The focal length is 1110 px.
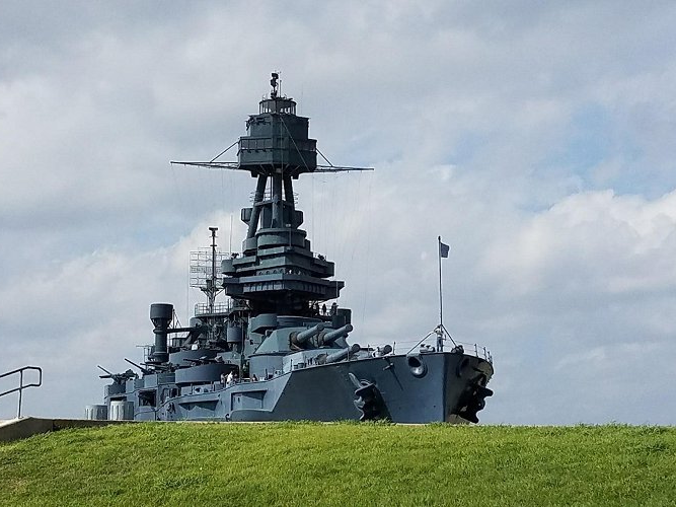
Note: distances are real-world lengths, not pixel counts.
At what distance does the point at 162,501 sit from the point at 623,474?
23.3 feet

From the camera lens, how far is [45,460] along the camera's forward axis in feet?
66.4

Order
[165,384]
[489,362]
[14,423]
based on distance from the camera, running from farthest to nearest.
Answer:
[165,384] → [489,362] → [14,423]

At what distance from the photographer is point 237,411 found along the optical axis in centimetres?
3742

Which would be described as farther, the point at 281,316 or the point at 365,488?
the point at 281,316

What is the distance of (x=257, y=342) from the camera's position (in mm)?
42229

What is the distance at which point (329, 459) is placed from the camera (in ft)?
61.2

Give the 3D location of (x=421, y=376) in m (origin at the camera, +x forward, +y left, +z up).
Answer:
(33.12, -2.49, -3.69)

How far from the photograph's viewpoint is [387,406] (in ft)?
110

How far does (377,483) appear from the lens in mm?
17076

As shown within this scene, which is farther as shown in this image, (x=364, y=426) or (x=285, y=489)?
(x=364, y=426)

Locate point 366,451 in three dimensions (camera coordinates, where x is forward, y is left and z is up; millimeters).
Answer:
(19170, -492, -3437)

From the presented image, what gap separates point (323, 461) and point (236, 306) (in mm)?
27845

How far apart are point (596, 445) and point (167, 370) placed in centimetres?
3120

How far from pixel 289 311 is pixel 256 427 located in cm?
2208

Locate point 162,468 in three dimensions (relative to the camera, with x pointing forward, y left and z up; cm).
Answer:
(1931, 306, -376)

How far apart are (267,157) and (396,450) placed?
29.6m

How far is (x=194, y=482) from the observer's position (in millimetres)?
18211

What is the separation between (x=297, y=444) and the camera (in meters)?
20.1

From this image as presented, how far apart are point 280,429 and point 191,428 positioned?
6.07 ft

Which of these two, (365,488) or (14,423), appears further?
(14,423)

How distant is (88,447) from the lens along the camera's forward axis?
21172mm

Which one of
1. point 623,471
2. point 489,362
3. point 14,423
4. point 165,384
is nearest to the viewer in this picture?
point 623,471
